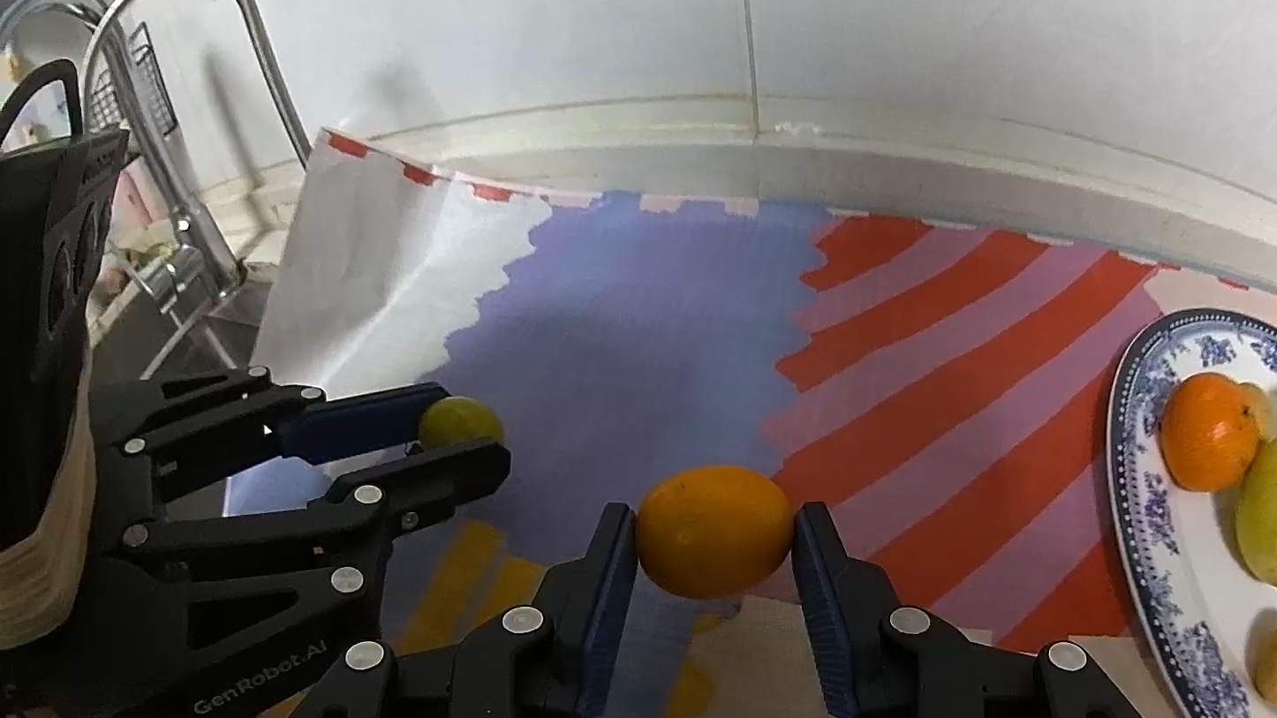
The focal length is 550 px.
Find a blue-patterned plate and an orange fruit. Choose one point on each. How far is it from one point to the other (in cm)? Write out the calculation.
Blue-patterned plate: at (1148, 559), depth ≈ 11.4 cm
Orange fruit: at (714, 529), depth ≈ 10.7 cm
Difference in the image plane ≈ 12.9 cm
Depth difference = 11.4 - 10.7 = 0.7 cm
Distance = √(difference in the image plane² + depth difference²) = √(12.9² + 0.7²) = 12.9 cm
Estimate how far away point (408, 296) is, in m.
0.27
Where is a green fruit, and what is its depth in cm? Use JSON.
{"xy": [460, 420], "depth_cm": 14.9}
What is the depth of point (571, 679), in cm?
6.6
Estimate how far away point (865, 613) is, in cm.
7.7
